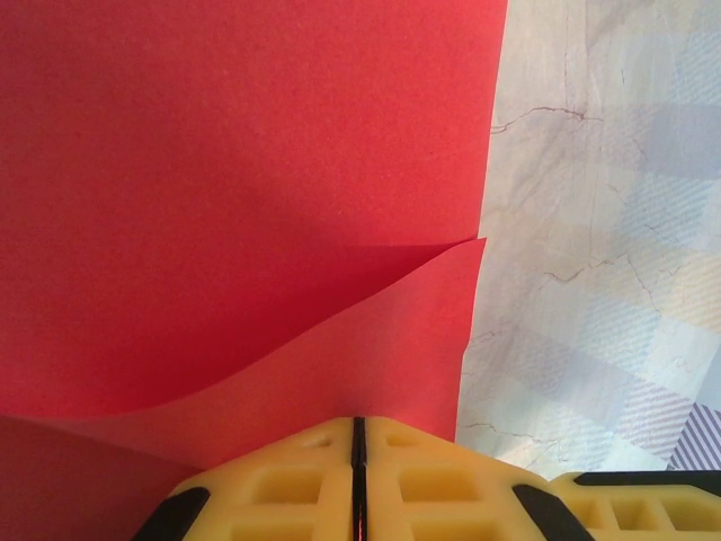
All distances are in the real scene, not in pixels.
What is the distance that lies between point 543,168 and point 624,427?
0.794 feet

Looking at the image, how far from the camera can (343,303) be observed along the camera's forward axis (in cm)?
7.8

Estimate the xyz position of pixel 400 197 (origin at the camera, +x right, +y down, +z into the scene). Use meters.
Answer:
(0.008, -0.013, 0.079)

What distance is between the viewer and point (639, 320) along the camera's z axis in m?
0.220

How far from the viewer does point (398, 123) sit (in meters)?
0.074

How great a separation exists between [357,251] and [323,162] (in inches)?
0.67

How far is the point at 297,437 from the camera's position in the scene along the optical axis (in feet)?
0.256

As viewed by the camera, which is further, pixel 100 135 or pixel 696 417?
pixel 696 417

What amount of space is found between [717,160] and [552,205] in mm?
169

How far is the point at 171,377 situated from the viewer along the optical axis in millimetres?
61

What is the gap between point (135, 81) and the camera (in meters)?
0.047

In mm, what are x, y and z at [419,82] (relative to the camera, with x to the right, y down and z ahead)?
(11, -32, 75)

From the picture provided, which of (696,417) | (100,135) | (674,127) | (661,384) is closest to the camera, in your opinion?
(100,135)

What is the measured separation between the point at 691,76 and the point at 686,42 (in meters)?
0.019

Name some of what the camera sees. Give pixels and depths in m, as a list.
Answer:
- paper (227, 169): 0.057 m

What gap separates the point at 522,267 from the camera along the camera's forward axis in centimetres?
12.1

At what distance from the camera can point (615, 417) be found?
0.830ft

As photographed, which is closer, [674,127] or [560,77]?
[560,77]
